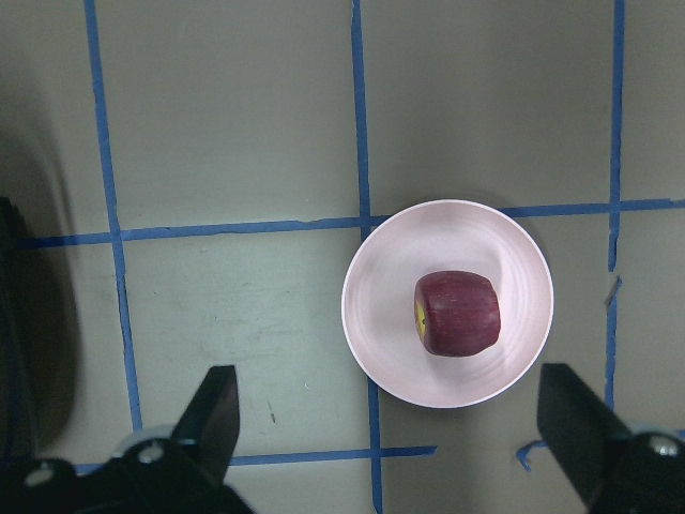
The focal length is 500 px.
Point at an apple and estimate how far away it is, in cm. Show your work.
Pixel: (455, 302)
Endpoints: (457, 271), (457, 356)
Span in the image = 356 − 271 = 85 px
Real span ≈ 7.1 cm
Distance from the camera = focal length × real span / span in the image = 500 × 7.1 / 85 = 41.8 cm
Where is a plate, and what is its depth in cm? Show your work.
Pixel: (443, 235)
Endpoints: (341, 304), (552, 304)
Span in the image = 552 − 341 = 211 px
Real span ≈ 19.6 cm
Distance from the camera = focal length × real span / span in the image = 500 × 19.6 / 211 = 46.4 cm
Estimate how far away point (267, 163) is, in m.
0.469
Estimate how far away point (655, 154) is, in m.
0.472
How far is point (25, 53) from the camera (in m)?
0.451
